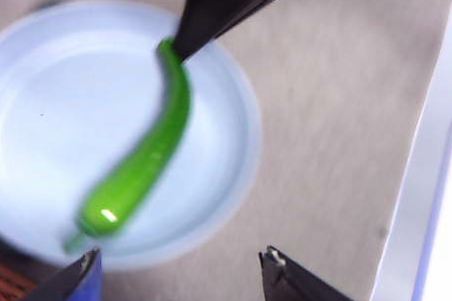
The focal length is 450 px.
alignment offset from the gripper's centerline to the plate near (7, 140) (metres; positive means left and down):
(0.141, 0.034)
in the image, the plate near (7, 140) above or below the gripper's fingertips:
above
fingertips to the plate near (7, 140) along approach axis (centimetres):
23.8
